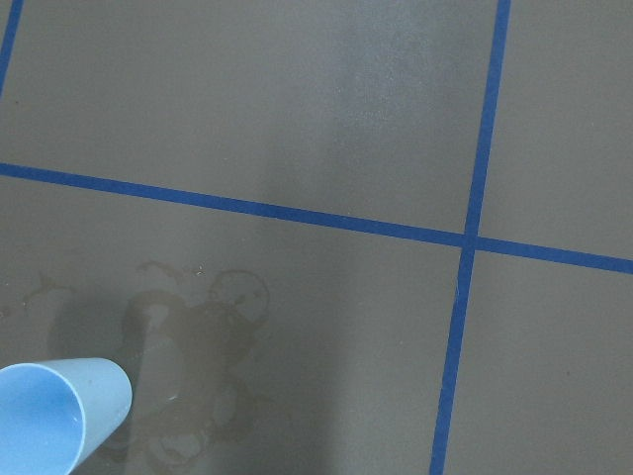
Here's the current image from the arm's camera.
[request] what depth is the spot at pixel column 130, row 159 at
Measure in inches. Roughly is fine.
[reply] The spot at pixel column 130, row 159 is at a depth of 14 in.
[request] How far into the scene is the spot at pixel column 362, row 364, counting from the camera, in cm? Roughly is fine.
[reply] The spot at pixel column 362, row 364 appears at a camera distance of 34 cm.
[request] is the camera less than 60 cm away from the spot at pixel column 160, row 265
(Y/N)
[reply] Y
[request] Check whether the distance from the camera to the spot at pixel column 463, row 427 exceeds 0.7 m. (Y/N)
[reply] N
